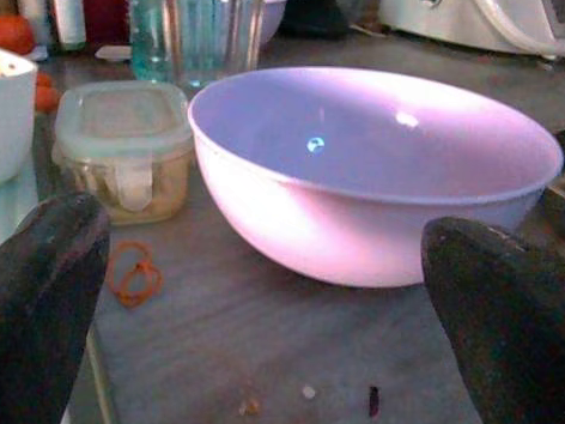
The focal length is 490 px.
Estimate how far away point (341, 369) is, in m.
0.169
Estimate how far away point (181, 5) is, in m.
0.320
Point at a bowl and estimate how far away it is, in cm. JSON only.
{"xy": [317, 198], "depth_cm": 15.3}
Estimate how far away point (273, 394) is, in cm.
15.9
